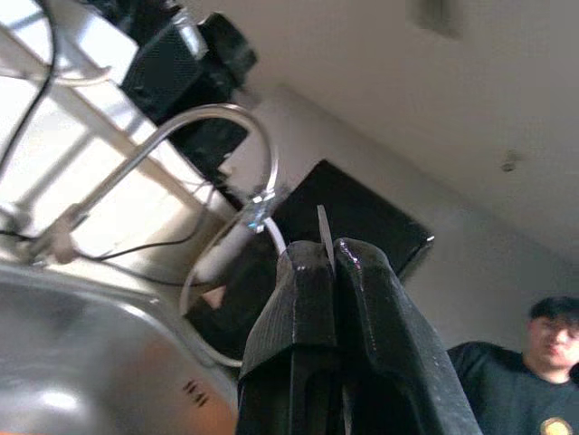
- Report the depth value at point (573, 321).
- ~0.998 m
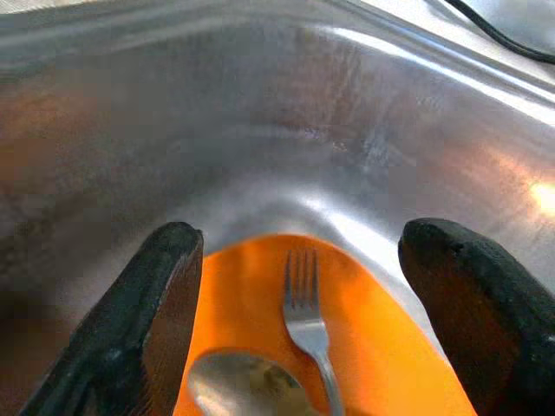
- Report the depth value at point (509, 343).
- ~0.060 m
